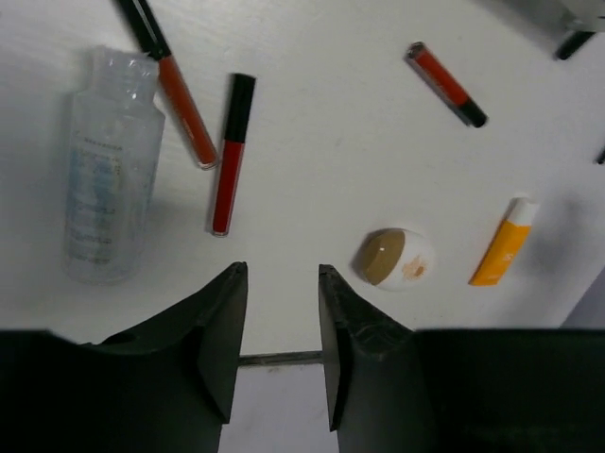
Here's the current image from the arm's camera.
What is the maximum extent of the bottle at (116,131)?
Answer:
Around 114 mm
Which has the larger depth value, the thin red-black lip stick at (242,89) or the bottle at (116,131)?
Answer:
The thin red-black lip stick
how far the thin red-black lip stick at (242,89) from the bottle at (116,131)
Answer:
Around 76 mm
